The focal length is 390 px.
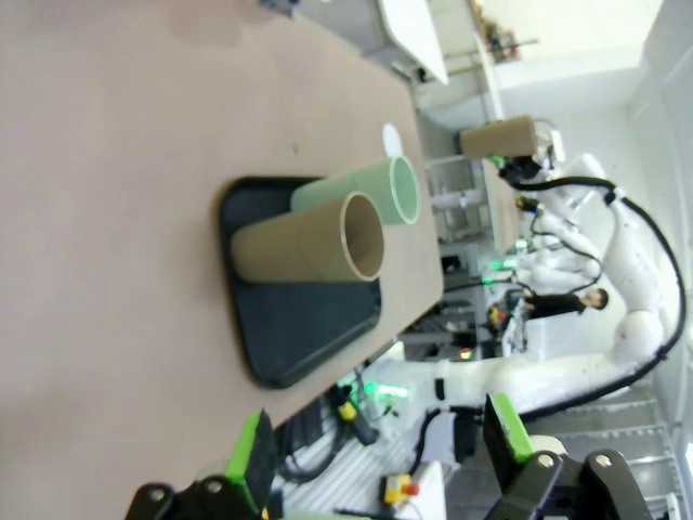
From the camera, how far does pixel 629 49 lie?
273.8cm

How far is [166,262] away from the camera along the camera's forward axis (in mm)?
361

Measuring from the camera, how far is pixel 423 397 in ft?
3.020

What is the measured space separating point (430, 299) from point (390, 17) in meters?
0.846

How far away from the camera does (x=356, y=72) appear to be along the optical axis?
0.754 meters

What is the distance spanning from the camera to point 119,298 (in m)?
0.312

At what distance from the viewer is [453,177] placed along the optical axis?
11.707 ft

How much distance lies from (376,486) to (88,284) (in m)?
0.931

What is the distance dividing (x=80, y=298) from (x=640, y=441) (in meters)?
4.782

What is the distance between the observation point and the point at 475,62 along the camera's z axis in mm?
3236

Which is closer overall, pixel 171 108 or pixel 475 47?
pixel 171 108

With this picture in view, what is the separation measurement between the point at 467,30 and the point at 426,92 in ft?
2.490

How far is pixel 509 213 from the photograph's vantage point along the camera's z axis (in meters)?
2.550

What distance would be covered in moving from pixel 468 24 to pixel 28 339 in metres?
3.991

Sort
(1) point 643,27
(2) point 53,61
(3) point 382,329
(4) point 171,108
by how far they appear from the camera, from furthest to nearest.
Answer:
1. (1) point 643,27
2. (3) point 382,329
3. (4) point 171,108
4. (2) point 53,61

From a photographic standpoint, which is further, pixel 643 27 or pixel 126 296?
pixel 643 27

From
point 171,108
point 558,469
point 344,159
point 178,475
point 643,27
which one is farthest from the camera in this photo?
point 643,27

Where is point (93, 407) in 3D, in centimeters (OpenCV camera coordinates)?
(-21.7, 12.1, 27.4)

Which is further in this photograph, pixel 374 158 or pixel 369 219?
pixel 374 158

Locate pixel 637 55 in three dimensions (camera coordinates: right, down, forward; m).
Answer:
(2.859, -2.080, 2.722)

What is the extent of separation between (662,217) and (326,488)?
4.553 meters

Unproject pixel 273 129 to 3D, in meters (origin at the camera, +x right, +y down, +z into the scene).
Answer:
(-0.102, -0.189, 0.517)

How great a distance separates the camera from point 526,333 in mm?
2487
